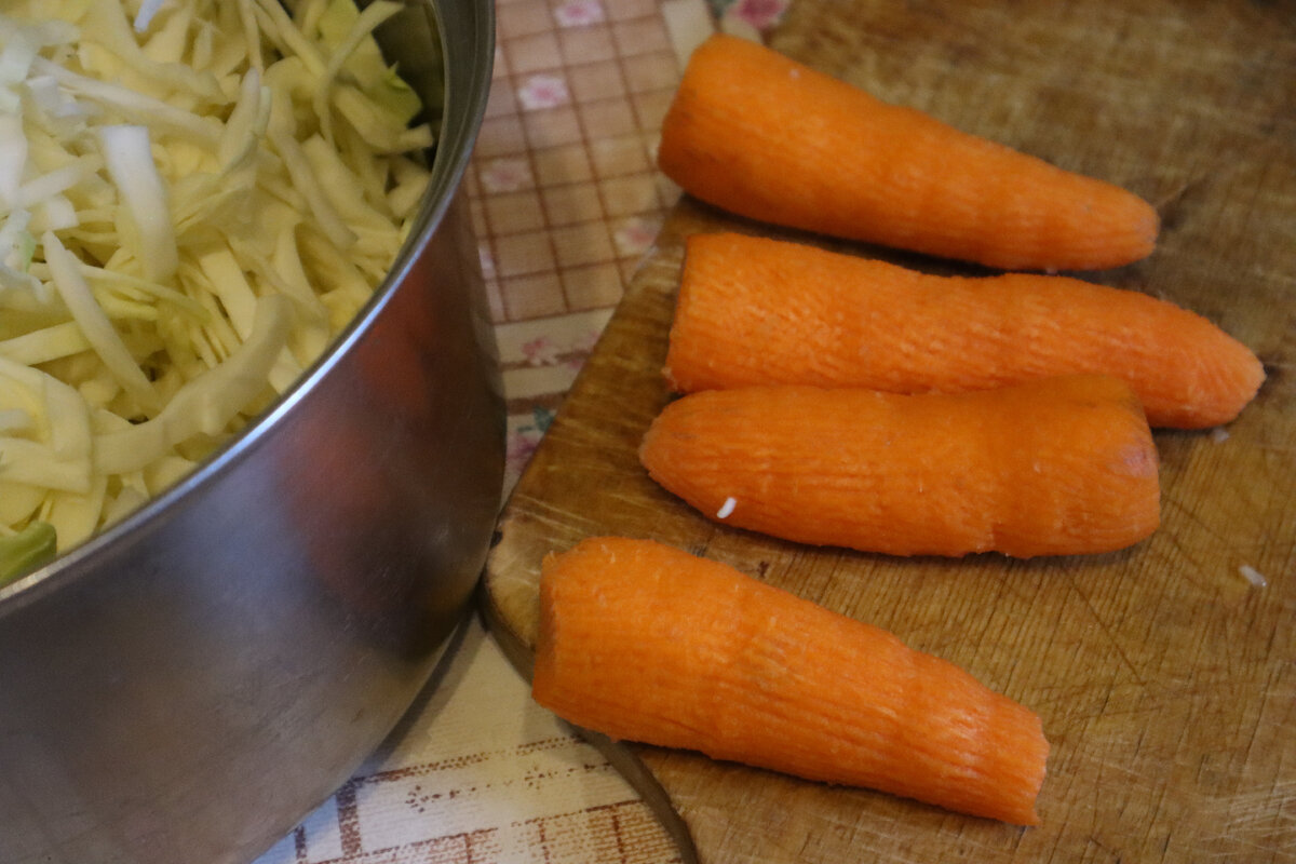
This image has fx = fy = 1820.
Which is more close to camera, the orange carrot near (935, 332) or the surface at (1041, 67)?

orange carrot near (935, 332)

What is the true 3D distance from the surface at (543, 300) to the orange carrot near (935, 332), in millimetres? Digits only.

114

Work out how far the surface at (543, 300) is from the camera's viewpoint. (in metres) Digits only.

0.492

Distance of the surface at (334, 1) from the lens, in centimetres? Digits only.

43.1

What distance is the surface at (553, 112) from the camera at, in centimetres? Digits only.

53.0

